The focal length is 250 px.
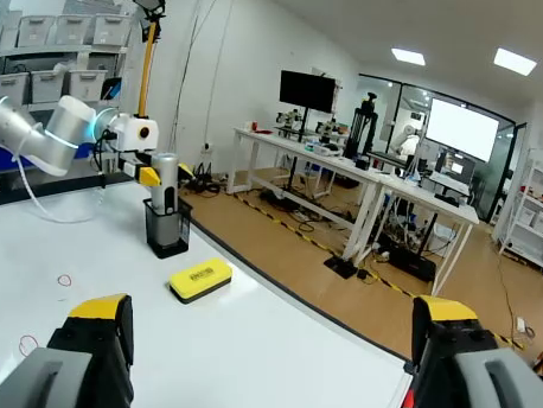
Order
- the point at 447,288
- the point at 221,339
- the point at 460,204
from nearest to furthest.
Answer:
the point at 221,339 → the point at 460,204 → the point at 447,288

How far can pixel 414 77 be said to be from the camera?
14.525ft

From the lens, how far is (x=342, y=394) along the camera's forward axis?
249 millimetres

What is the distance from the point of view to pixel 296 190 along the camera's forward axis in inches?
126.84

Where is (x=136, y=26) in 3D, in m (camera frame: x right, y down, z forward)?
(-1.202, -1.549, 1.554)

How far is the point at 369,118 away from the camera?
3.868 meters

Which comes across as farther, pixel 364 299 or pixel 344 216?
pixel 344 216

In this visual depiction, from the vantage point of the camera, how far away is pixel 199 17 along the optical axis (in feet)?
6.988

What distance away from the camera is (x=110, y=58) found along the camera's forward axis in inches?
59.64

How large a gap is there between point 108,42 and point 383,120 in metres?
5.515

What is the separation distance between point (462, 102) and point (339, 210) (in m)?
4.051

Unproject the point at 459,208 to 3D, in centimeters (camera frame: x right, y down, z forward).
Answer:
(134.6, 4.8, 142.4)

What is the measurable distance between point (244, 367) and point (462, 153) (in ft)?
6.881

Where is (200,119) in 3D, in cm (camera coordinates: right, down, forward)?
(-83.6, -99.4, 274.8)

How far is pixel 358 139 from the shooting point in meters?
4.026

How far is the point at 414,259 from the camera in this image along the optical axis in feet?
6.672

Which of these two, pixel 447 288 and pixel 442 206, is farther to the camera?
pixel 447 288

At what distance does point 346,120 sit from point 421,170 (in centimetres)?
336.4

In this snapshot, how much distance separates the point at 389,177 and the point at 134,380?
1934 millimetres

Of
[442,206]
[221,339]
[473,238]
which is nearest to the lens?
[221,339]

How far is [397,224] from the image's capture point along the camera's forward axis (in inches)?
99.35

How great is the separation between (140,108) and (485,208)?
6178 millimetres

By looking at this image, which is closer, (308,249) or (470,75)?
(308,249)
